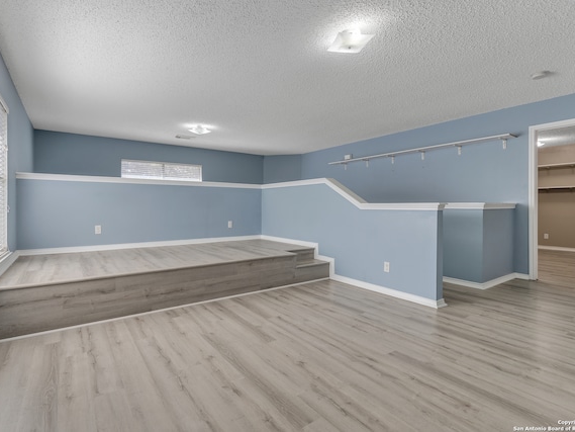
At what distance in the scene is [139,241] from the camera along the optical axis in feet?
14.9

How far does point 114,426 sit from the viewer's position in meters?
1.41

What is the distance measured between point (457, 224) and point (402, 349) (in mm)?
2417

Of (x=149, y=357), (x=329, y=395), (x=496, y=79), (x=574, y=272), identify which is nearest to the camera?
(x=329, y=395)

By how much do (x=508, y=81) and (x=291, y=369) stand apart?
3.71 meters

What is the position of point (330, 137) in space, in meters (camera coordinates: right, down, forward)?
(0.85, -1.55, 6.03)

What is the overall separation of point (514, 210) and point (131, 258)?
202 inches

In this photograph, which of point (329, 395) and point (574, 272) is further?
point (574, 272)

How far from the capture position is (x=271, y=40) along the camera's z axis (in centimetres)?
251

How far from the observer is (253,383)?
1793 millimetres

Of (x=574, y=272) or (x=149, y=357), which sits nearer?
(x=149, y=357)

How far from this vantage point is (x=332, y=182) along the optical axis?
14.1 ft

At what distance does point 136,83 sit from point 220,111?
4.09ft

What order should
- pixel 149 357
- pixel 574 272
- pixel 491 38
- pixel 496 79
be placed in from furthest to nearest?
pixel 574 272, pixel 496 79, pixel 491 38, pixel 149 357

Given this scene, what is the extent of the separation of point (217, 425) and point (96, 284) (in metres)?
1.93

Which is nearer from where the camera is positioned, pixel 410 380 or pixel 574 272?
pixel 410 380

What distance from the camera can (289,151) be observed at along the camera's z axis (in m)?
7.49

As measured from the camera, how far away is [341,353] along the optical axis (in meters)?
2.18

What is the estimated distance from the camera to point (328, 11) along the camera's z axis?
84.2 inches

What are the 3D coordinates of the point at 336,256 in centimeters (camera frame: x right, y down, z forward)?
(67, 56, 426)

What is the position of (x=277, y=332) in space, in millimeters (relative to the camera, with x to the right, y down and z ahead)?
(-86, 967, 2536)

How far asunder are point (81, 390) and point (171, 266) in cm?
158

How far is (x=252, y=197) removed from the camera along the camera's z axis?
5.61 m
